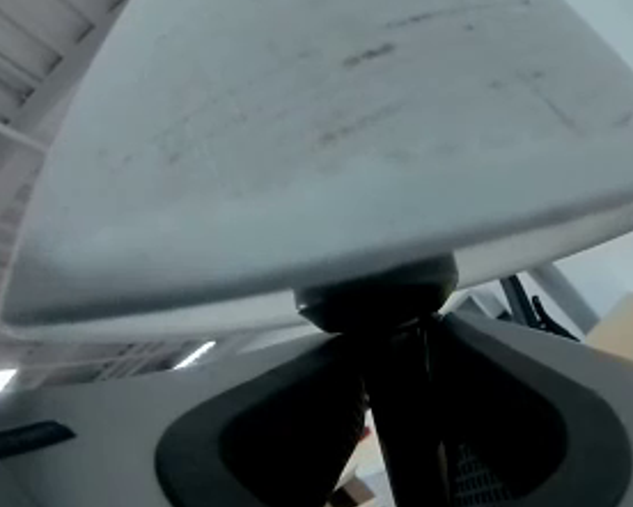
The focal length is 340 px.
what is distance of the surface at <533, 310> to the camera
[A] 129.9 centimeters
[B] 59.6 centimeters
A
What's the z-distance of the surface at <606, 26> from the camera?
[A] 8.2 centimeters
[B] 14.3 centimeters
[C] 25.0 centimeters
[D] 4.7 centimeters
C
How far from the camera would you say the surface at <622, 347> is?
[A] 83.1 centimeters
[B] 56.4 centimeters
B
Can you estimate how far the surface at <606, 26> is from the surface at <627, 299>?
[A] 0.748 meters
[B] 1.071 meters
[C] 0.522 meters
A
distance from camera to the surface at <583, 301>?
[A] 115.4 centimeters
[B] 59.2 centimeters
A
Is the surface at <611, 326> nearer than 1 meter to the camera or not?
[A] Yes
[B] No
A
